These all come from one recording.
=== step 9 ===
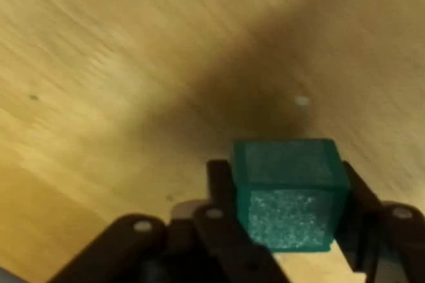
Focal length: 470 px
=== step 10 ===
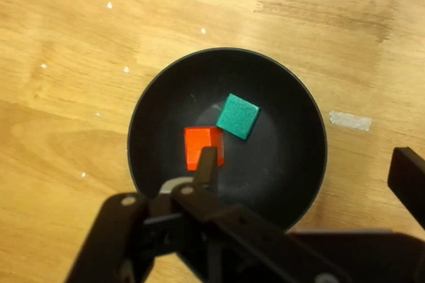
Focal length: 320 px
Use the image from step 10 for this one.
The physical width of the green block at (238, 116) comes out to three centimetres.
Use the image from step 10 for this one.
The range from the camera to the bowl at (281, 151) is thirty-three centimetres.
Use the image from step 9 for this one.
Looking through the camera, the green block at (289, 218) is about fifteen centimetres away.
